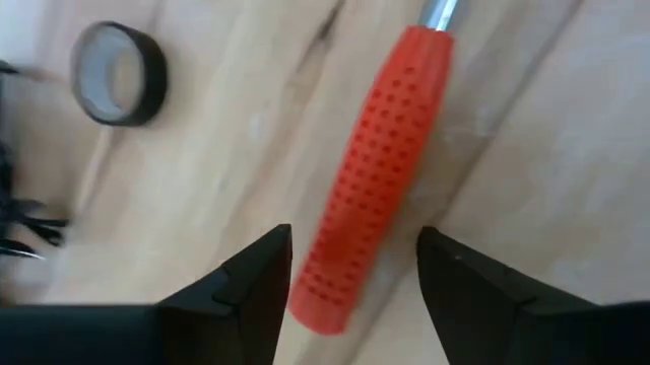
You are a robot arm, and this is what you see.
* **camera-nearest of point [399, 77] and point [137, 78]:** Point [399, 77].
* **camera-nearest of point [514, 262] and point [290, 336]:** Point [514, 262].
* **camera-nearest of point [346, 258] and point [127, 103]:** Point [346, 258].
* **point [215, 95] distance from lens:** 137mm.
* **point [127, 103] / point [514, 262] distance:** 173mm.
